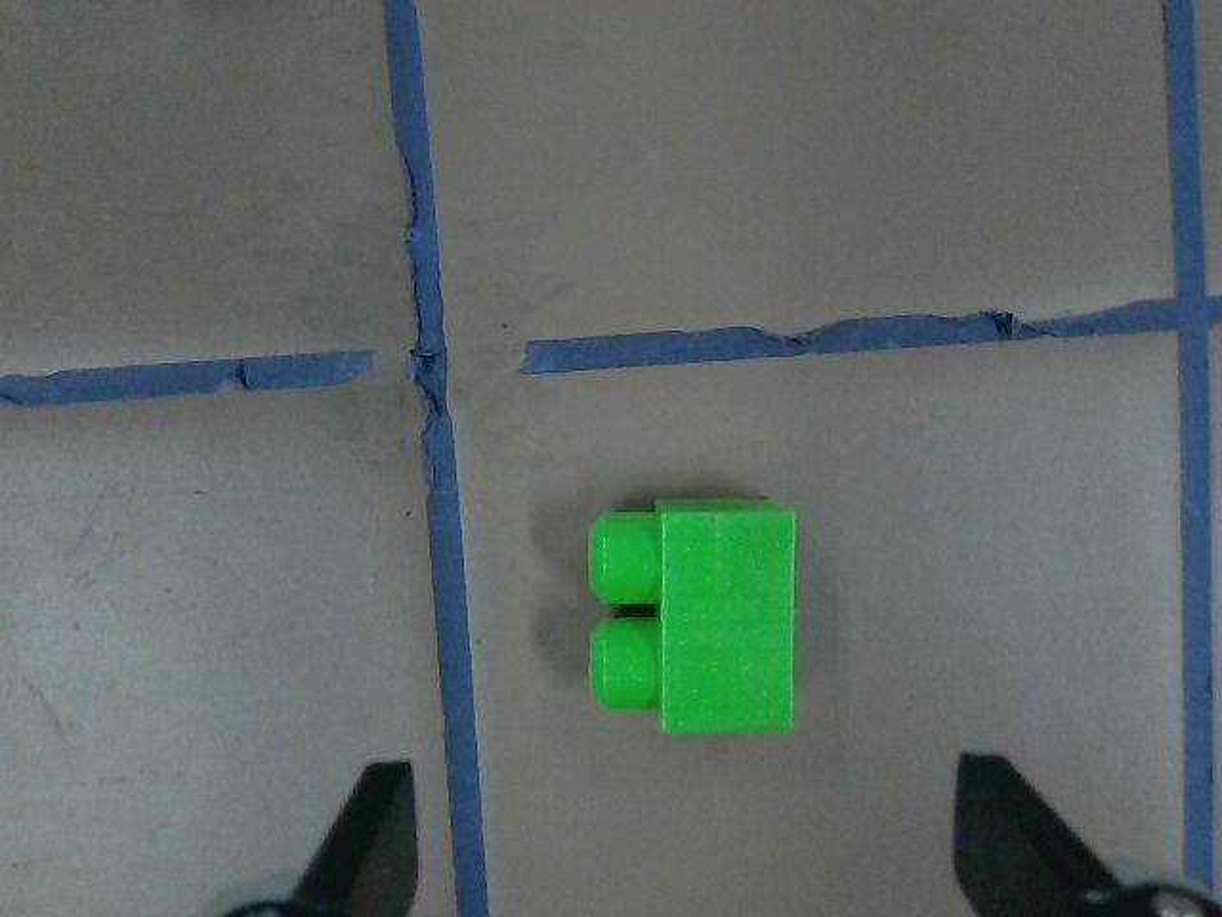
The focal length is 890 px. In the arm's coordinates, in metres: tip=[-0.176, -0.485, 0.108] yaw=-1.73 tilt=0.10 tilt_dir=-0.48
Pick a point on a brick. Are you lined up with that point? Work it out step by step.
Brick: at (697, 616)
Going straight down, the gripper lands at: (648, 659)
Error right in the picture ≈ 0.013 m
Error up in the picture ≈ 0.013 m
Picture right, in the arm's axes = (cos(yaw), sin(yaw)) = (cos(-1.73), sin(-1.73)) = (-0.159, -0.987)
Picture up, in the arm's axes = (-sin(yaw), cos(yaw)) = (0.987, -0.159)
Move = error right × picture right + error up × picture up = 0.013 × (-0.159, -0.987) + 0.013 × (0.987, -0.159) = (0.011, -0.015) m
Goal = tip + move = (-0.176, -0.485) + (0.011, -0.015) = (-0.165, -0.500) m
Length of the move = √(0.011² + (-0.015)²) = 0.019 m
Lined up (within 0.02 m)? 0.019 < 0.02, so yes
